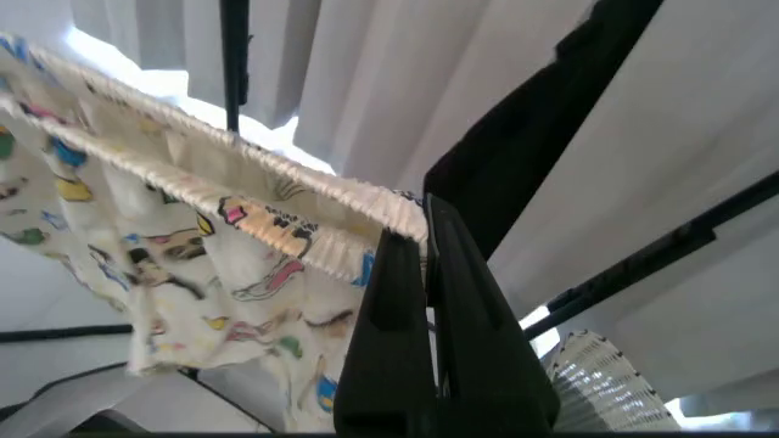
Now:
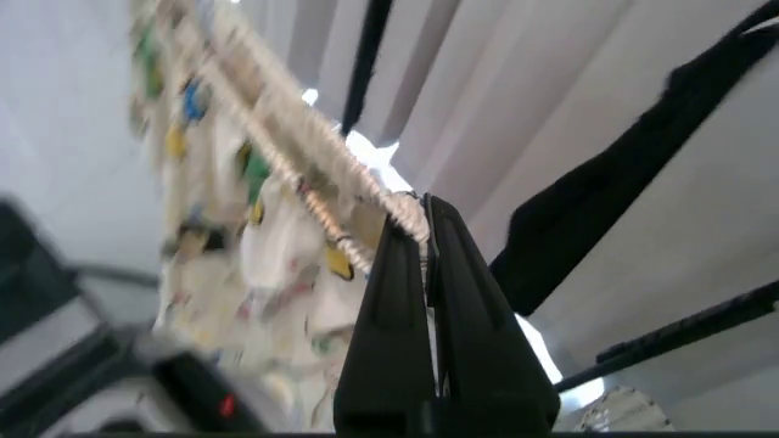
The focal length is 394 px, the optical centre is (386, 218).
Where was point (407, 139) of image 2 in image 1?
[306, 117]
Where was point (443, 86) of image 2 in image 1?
[331, 50]
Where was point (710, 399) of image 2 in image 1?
[641, 308]
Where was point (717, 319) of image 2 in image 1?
[659, 253]
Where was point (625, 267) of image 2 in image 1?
[550, 204]
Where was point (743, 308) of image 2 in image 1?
[682, 238]
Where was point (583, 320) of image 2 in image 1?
[520, 263]
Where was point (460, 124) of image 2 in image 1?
[359, 89]
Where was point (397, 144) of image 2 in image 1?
[296, 121]
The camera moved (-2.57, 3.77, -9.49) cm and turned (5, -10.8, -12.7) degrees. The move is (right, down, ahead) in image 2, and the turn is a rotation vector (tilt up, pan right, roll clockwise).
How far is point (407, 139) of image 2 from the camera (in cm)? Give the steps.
Same point in image 1: (306, 117)
Lens distortion: small
Corrected for the turn = (306, 117) rotated by (-5, 10.8, 12.7) degrees = (401, 148)
Disparity in y = 148 − 139 = 9 px, too small to triangulate
Depth by eye ≈ 136.9 cm
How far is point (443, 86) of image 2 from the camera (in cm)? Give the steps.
Same point in image 1: (331, 50)
Lens distortion: small
Corrected for the turn = (331, 50) rotated by (-5, 10.8, 12.7) degrees = (439, 90)
Disparity in x = 439 − 443 = -4 px, too small to triangulate
Depth by eye ≈ 116.2 cm
